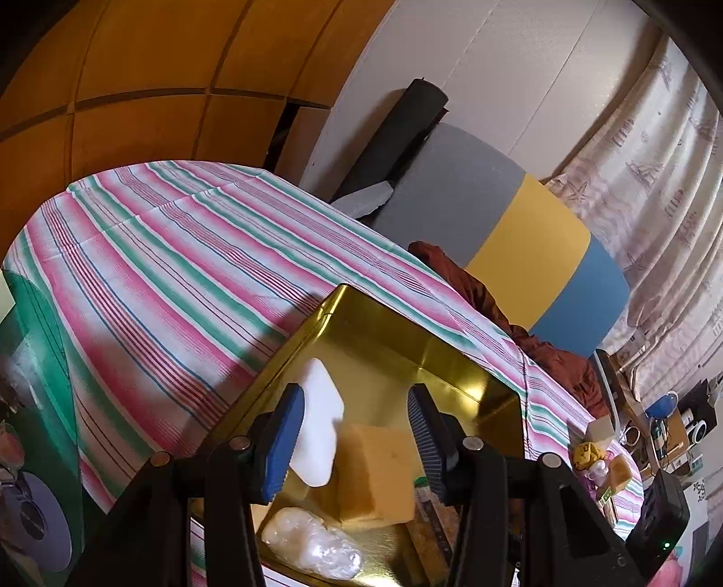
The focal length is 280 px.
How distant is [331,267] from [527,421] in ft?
1.292

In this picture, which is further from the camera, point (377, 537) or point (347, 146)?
point (347, 146)

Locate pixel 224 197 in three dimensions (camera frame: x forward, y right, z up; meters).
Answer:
(0.425, -0.234, 0.209)

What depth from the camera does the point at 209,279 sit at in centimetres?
29.4

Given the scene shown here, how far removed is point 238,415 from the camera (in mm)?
181

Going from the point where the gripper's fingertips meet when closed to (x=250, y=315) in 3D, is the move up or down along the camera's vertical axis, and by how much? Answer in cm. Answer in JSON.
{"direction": "up", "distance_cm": 3.4}

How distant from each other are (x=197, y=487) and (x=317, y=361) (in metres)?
0.167

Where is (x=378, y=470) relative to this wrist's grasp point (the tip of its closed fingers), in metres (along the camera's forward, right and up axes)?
(0.041, 0.016, -0.073)

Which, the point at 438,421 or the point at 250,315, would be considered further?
the point at 250,315

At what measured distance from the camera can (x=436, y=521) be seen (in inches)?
7.02

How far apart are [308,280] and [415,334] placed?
15.7cm

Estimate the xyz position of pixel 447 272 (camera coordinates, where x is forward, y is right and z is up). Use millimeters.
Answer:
(563, 194, 90)

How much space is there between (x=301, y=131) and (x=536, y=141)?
39.94 inches

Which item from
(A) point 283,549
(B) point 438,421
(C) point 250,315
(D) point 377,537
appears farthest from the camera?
(C) point 250,315

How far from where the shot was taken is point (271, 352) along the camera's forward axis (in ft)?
0.885

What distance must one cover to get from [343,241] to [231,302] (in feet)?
0.819

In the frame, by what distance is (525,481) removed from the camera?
0.061 metres

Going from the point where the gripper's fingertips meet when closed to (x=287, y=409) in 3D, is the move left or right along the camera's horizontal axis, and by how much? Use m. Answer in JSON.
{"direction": "left", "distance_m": 0.025}

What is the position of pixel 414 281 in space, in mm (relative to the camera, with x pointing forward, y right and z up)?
(474, 102, 58)

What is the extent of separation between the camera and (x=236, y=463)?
2.64 inches

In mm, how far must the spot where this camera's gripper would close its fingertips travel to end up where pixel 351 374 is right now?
166

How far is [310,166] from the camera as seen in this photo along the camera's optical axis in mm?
1283

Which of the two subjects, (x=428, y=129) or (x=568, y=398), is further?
(x=428, y=129)

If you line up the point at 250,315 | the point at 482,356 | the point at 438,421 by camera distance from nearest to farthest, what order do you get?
1. the point at 438,421
2. the point at 250,315
3. the point at 482,356

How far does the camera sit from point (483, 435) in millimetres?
306

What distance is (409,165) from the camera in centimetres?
90.3

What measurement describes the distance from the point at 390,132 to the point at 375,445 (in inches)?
43.66
